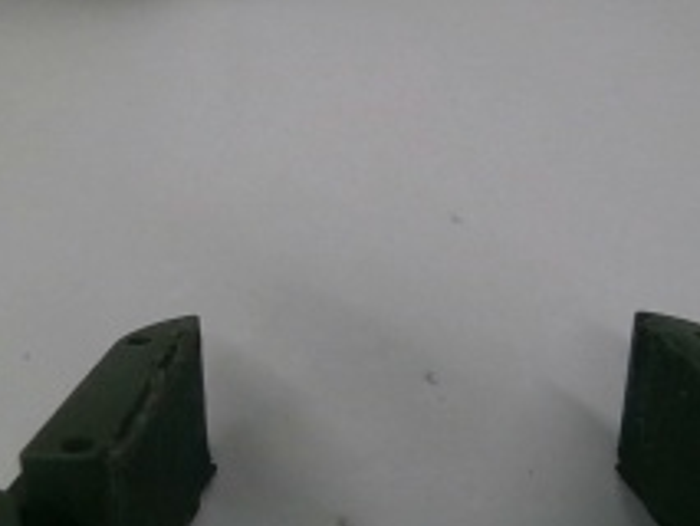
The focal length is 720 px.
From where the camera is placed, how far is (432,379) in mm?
135

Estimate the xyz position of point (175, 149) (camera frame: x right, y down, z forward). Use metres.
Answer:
(-0.038, -0.025, 0.160)

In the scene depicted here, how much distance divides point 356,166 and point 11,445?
8.7 cm

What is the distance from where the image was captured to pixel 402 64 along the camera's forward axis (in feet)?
0.565

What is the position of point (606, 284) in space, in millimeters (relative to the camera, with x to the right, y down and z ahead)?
(52, 4, 144)

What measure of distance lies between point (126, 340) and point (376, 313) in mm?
59

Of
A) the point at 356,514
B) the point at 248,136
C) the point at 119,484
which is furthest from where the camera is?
the point at 248,136

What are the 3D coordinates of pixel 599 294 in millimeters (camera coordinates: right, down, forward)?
(50, 6, 143)

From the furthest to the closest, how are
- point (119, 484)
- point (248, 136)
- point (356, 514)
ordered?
point (248, 136), point (356, 514), point (119, 484)

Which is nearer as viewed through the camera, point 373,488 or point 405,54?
point 373,488

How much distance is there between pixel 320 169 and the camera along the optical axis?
0.157 m

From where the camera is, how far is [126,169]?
15.7 centimetres

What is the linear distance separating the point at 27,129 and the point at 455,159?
0.314 ft

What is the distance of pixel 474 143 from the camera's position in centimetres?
16.1

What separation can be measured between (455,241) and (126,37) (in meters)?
0.095

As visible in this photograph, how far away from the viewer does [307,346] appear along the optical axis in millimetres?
138

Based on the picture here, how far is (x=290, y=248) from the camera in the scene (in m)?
0.148

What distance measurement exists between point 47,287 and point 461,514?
92mm

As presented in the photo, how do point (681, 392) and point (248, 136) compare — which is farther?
point (248, 136)

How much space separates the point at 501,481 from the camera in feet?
0.412

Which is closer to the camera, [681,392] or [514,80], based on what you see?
[681,392]

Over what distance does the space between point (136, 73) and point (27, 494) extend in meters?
0.125

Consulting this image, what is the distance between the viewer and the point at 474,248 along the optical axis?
14.8 centimetres
